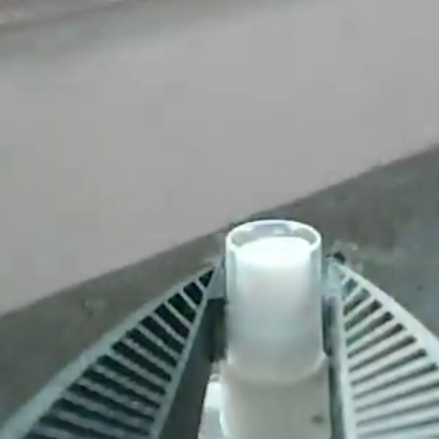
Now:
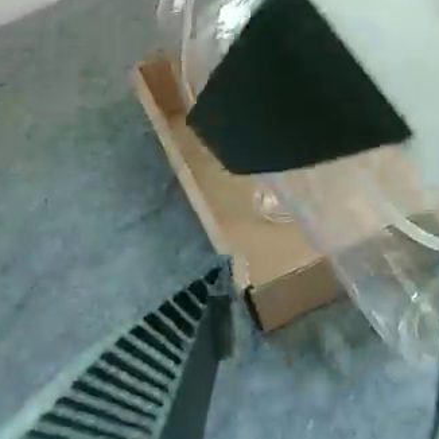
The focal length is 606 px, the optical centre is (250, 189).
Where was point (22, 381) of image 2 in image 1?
out of view
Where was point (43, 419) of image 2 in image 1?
on the gripper
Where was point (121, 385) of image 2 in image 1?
on the gripper
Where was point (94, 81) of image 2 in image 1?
hidden
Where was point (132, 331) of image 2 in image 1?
on the gripper
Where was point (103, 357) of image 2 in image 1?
on the gripper
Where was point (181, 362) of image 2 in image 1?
on the gripper
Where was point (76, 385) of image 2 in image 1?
on the gripper
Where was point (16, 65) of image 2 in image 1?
out of view
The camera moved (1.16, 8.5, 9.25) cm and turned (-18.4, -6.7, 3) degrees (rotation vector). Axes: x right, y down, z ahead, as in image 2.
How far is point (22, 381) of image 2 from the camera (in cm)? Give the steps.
Same point in image 1: out of view, so can't triangulate
Depth ~ 26.4 cm
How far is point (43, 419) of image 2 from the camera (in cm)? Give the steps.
Same point in image 1: it moves with the camera, so can't triangulate
Depth ~ 8.7 cm
